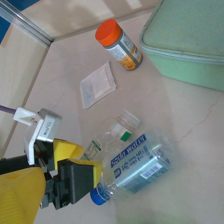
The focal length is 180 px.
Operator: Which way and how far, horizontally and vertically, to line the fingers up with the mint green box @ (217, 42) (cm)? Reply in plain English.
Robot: Go 10.7 cm right and 4.7 cm up.
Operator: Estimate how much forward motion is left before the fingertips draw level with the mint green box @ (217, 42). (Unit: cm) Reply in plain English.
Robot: Around 18.2 cm to go.
